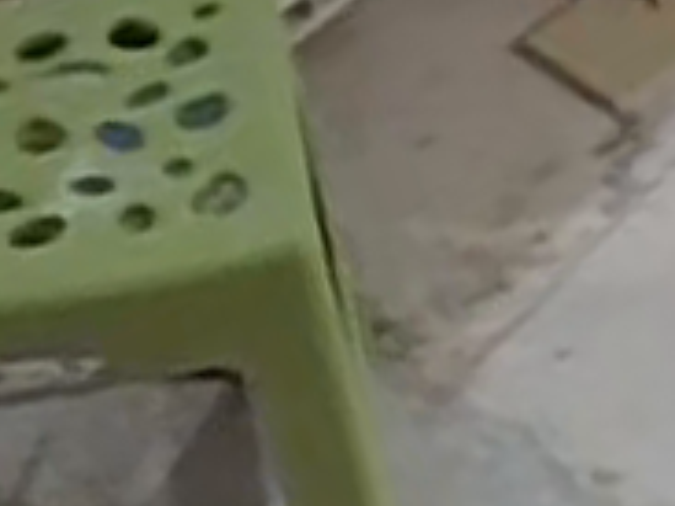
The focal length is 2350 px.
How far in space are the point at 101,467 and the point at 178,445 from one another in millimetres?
50

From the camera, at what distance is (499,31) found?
5.414 ft

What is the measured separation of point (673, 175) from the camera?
61.97 inches

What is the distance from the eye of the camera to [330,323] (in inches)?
47.29

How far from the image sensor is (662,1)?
5.438ft

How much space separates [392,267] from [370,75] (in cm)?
16.1

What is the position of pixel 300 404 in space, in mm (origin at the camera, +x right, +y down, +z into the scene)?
(-19, 79, 1234)

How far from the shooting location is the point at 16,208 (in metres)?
1.168

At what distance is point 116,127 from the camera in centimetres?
119.5

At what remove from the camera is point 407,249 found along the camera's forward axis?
60.84 inches

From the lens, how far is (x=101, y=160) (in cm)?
118.0

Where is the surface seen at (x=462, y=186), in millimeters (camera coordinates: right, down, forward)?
(84, -44, 1576)

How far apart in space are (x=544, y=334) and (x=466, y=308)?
0.056 meters

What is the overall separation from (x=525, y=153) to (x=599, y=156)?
5.0cm

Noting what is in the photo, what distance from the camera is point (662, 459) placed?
140.4 cm

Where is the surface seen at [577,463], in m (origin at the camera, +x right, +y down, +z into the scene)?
(0.145, 0.127, 1.421)
